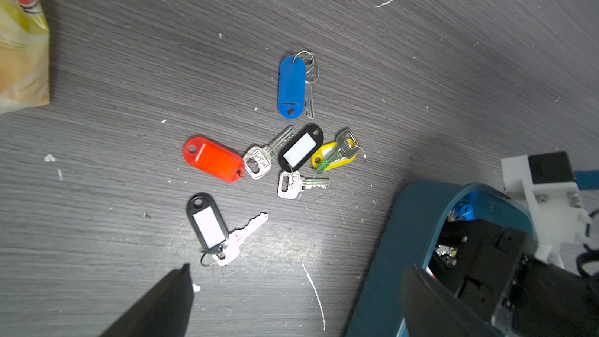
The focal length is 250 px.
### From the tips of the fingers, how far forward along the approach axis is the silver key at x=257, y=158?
12.0 centimeters

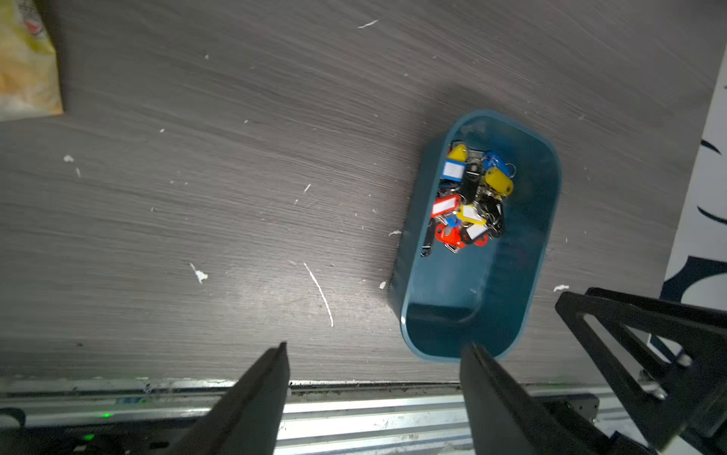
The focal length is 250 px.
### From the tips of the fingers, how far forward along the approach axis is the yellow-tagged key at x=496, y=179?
25.3 centimeters

